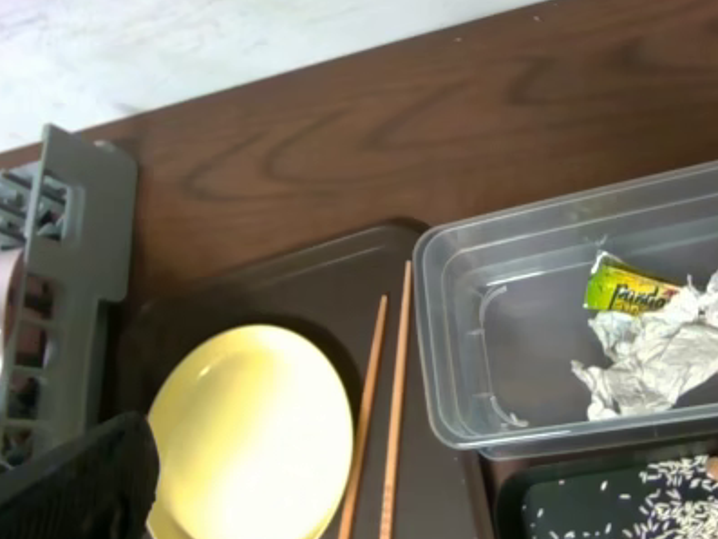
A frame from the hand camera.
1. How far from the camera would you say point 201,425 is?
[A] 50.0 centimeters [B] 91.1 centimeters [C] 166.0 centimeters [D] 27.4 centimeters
[A] 50.0 centimeters
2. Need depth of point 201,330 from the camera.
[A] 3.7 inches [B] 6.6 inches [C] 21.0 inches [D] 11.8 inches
[C] 21.0 inches
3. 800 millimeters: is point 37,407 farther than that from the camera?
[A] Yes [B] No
[B] No
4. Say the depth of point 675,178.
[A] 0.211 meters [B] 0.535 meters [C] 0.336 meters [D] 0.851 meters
[C] 0.336 meters
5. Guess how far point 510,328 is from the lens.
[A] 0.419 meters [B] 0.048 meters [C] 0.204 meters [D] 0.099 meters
[A] 0.419 meters
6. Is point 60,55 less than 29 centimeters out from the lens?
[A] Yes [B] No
[B] No
